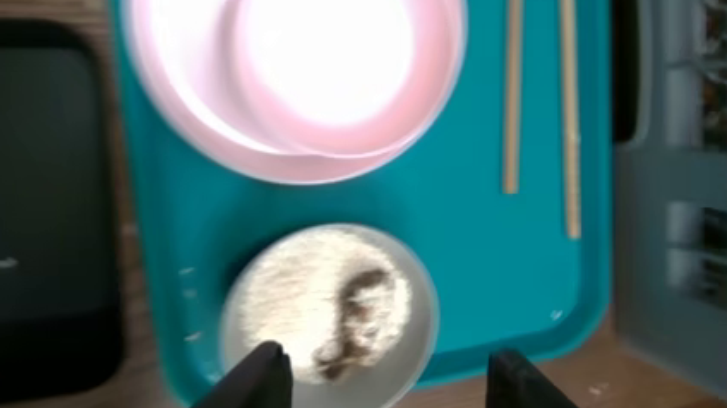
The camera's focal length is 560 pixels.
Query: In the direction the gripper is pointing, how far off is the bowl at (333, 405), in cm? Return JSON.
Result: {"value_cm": 16.2}
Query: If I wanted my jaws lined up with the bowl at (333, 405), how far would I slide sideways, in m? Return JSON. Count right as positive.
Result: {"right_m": -0.033}
